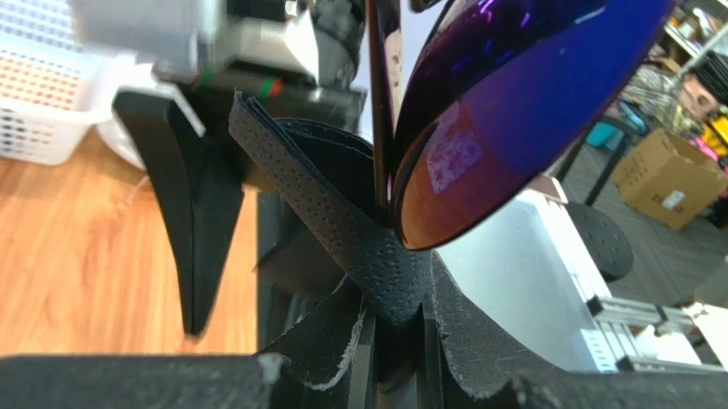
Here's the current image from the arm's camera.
1. depth from camera for point (332, 347)
Use a full sentence.
The camera is separated from point (332, 347) by 8.1 cm.
2. Between point (332, 347) and the perforated black napkin at (346, 220), how far is it? Use a full sentence.
Between the perforated black napkin at (346, 220) and point (332, 347), the distance is 2.9 cm.
3. distance camera point (252, 253)
Use a full sentence.
The camera sees point (252, 253) at a depth of 62.4 cm.
